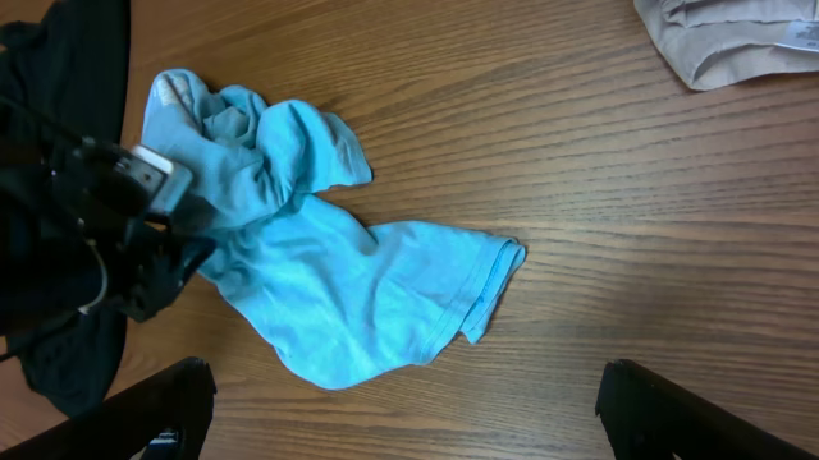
(1) How far the fingers are from the white tag near (795, 37)?
Solution: ~28.0 cm
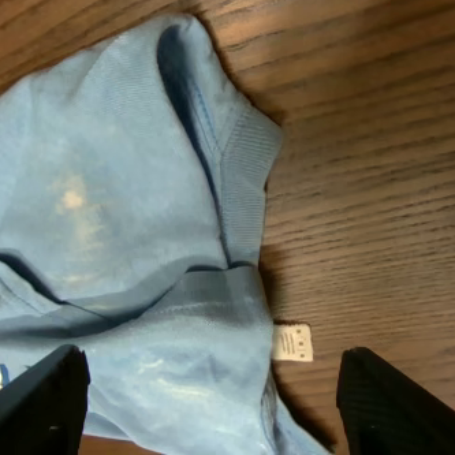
(2) How far the fingers are from the white tag near (293, 343)?
Solution: ~13.5 cm
